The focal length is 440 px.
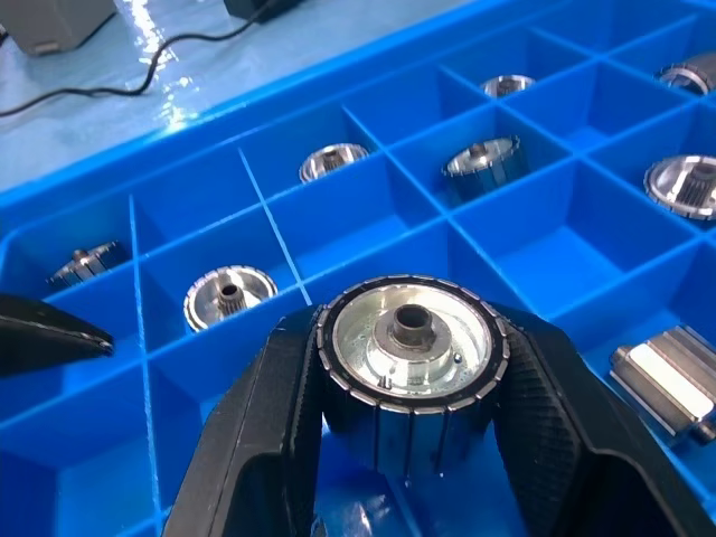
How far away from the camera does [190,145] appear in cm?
19.2

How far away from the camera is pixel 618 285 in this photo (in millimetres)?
124

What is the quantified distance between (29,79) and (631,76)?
0.56m

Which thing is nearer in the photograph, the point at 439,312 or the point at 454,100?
the point at 439,312

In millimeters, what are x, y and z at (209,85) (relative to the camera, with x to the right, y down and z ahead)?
(-122, -156, 374)

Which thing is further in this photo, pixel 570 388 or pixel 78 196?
pixel 78 196

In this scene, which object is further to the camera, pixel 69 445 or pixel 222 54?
pixel 222 54

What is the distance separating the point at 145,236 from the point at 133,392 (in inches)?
2.86

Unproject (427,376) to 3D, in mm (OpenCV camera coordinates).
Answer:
(13, 19, 76)

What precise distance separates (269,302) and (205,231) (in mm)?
49

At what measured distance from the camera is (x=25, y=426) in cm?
13.4

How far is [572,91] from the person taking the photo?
204 mm

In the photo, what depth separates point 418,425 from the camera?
0.235 ft

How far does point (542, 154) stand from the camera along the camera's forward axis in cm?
17.7

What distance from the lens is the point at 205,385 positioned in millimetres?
153

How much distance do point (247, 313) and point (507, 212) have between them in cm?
10.0

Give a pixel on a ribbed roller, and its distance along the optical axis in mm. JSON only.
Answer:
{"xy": [407, 348], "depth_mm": 77}

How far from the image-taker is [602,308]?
0.421 ft
